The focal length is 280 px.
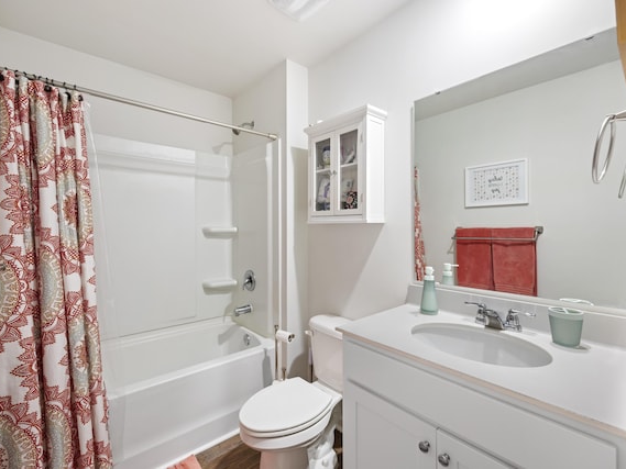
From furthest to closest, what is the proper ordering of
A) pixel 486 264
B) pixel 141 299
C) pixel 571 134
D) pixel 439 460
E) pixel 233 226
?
1. pixel 233 226
2. pixel 141 299
3. pixel 486 264
4. pixel 571 134
5. pixel 439 460

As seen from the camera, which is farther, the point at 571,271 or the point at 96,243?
the point at 96,243

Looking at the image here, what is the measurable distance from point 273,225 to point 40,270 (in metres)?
1.26

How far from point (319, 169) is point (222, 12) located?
3.22 feet

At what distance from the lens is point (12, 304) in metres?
1.02

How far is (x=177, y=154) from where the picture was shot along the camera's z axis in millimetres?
2122

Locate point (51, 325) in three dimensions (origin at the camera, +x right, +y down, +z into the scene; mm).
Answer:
(-1077, 374, 1107)

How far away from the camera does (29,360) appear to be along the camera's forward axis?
1049 mm

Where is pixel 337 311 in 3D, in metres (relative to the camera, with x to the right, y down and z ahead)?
(0.15, 0.50, 1.86)

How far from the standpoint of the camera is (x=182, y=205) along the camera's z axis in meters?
2.15

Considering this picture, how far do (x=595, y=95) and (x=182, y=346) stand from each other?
8.55 feet

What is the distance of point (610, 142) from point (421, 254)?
29.8 inches

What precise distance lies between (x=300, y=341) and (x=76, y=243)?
1.46 metres

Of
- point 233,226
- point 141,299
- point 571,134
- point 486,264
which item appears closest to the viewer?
point 571,134

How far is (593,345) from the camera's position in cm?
97

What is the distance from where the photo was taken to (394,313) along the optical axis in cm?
134

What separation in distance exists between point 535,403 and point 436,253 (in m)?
0.78

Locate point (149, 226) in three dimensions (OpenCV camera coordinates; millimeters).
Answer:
(-1203, -58, 2005)

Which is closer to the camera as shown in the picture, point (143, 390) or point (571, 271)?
point (571, 271)

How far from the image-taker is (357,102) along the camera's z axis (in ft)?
5.71

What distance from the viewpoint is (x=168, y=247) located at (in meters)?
2.09

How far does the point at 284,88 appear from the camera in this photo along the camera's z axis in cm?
196
